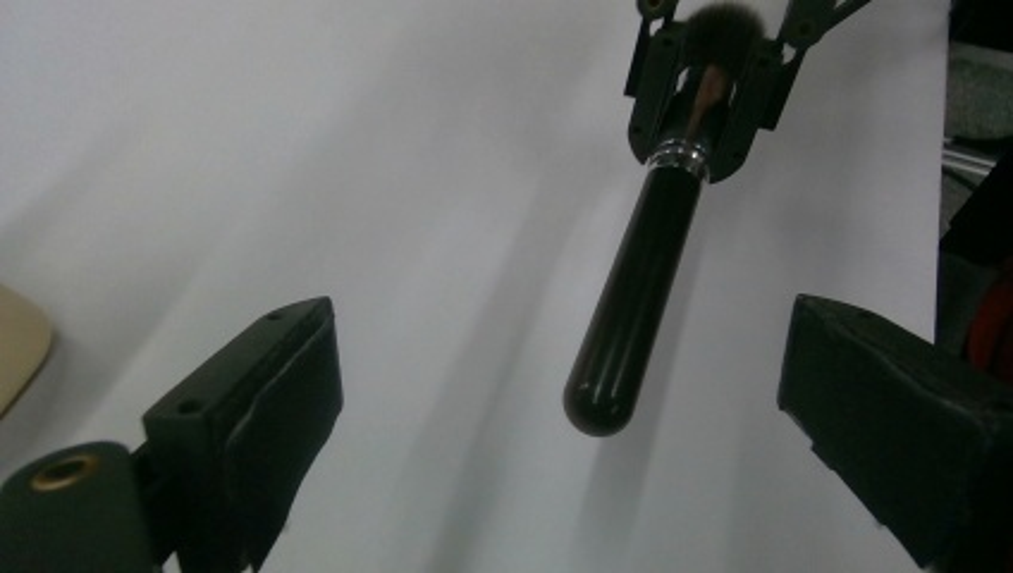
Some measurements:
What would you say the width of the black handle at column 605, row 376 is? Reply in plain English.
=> Just about 0.6 inches.
